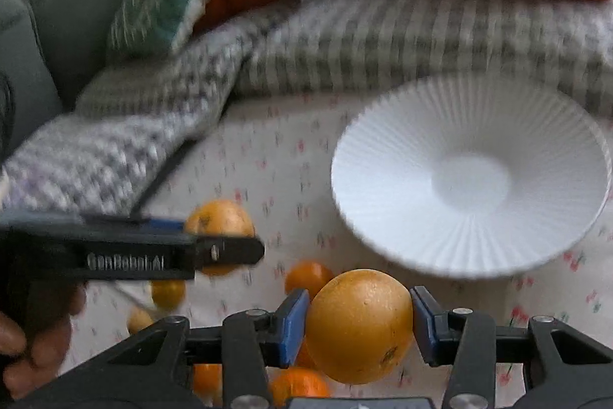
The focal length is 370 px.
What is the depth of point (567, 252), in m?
0.239
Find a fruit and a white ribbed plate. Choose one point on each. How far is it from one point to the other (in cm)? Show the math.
Fruit: at (359, 320), depth ~ 12.3 cm
White ribbed plate: at (456, 176), depth ~ 29.8 cm
Difference in the image plane ~ 10.4 cm
Depth difference = 29.8 - 12.3 = 17.5 cm
Distance = sqrt(difference in the image plane**2 + depth difference**2) = sqrt(10.4**2 + 17.5**2) = 20.4 cm
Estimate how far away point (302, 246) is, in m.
0.299
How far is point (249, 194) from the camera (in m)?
0.358
